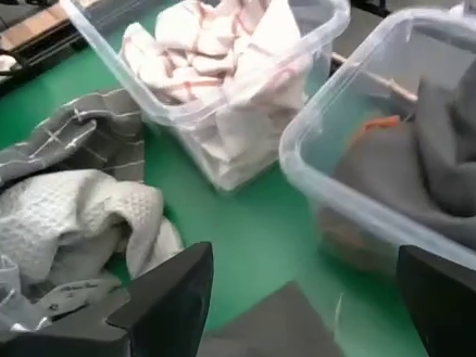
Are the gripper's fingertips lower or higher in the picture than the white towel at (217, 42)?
lower

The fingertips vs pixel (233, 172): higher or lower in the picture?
lower

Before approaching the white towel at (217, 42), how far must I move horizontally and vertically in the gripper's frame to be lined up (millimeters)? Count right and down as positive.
[-69, -78]

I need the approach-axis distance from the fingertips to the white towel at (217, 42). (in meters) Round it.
0.30

